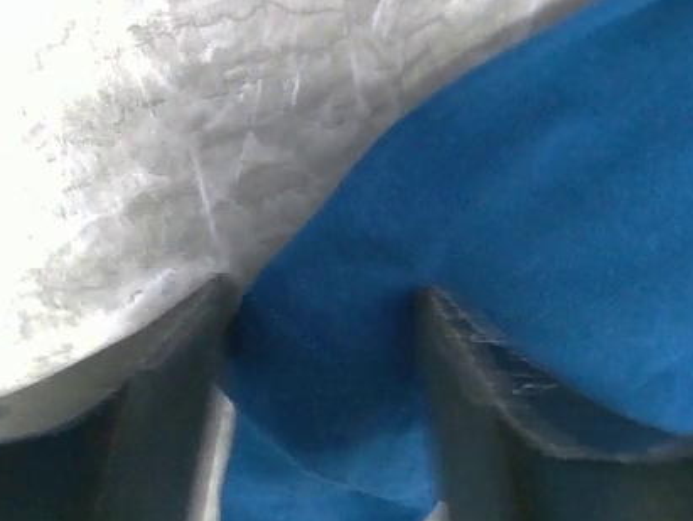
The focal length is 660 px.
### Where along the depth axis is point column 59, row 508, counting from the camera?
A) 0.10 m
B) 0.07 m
B)

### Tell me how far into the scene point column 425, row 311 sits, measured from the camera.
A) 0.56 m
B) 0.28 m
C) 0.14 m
C)

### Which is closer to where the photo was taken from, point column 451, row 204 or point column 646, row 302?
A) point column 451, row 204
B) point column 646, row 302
A)

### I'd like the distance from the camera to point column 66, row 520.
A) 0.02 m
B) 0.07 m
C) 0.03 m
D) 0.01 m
B)

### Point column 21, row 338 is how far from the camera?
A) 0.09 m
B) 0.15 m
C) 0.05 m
B)

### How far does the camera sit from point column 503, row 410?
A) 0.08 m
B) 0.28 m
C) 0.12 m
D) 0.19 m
A)

